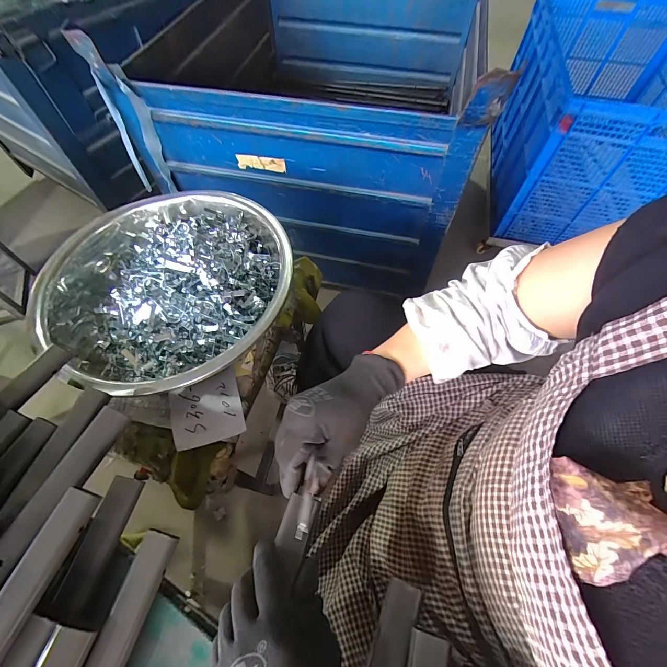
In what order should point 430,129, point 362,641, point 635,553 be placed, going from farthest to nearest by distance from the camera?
point 430,129 > point 362,641 > point 635,553

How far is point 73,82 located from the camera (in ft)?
3.325

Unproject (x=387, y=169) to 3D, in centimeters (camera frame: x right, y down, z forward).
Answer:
(12.2, -37.3, 73.6)

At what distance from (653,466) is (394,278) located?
0.922 meters

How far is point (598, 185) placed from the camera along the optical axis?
3.675ft

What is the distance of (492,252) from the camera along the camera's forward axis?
4.666 ft

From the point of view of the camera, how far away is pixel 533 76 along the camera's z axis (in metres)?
1.298

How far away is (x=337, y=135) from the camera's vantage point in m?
0.696

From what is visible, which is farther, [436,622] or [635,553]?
[436,622]

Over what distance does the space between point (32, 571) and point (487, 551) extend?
37.1cm

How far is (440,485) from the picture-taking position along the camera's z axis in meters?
0.373

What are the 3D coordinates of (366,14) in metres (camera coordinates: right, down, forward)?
(0.133, -1.299, 1.318)

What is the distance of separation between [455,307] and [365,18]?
5.275ft

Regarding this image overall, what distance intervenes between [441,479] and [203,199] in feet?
1.945

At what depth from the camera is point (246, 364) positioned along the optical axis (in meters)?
0.522

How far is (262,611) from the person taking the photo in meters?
0.231

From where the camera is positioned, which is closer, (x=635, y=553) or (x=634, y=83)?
(x=635, y=553)

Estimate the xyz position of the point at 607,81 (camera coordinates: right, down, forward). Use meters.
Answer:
(1.352, -1.244, 1.595)

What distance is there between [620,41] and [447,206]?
5.824 feet

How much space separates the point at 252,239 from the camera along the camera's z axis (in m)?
0.590

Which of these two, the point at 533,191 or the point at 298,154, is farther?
the point at 533,191

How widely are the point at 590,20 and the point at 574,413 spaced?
229.6cm

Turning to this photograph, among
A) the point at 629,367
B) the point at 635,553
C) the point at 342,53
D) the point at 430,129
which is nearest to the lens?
the point at 635,553
